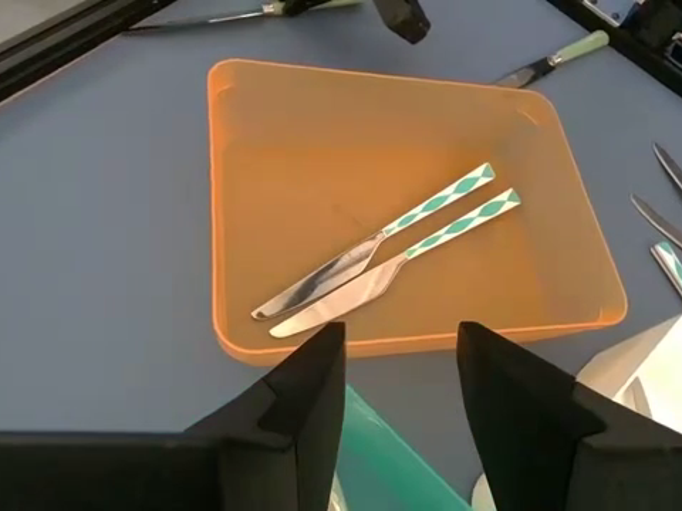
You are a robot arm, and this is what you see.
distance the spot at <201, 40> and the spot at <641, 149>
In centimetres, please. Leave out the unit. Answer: 43.4
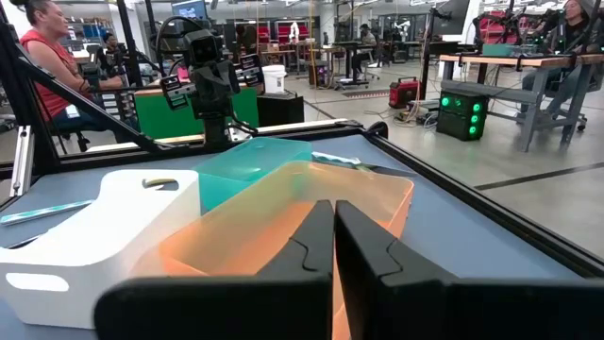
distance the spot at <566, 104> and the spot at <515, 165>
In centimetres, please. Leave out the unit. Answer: 124.3
